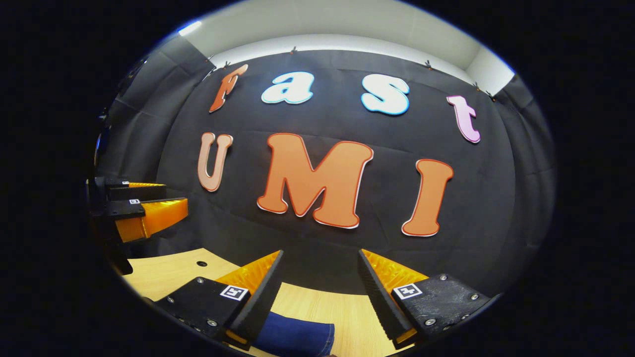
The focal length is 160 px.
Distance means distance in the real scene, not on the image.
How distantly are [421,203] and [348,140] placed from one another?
0.356 m

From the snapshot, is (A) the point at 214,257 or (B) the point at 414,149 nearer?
(B) the point at 414,149

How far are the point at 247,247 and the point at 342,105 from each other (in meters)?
0.764

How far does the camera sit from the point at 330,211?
0.518 metres

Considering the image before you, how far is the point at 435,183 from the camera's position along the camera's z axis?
455 millimetres

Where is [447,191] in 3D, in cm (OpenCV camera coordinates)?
(47.5, 3.8, 44.8)

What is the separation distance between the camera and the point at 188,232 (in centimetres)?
64.8

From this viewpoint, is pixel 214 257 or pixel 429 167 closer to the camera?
pixel 429 167

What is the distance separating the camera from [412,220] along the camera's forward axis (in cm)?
47.5

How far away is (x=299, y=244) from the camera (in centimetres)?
54.9

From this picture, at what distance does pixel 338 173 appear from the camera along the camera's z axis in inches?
20.00

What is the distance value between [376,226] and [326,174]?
264mm

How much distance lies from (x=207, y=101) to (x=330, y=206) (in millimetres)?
948

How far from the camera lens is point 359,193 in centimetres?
50.3

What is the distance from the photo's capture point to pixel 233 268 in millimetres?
613

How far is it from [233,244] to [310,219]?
42.0 centimetres

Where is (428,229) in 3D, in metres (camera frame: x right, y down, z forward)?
(0.405, 0.196, 0.463)

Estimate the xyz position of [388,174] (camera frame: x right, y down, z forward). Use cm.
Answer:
(22.8, -2.9, 48.6)

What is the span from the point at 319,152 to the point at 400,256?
52.6cm

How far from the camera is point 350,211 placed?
50.6 centimetres
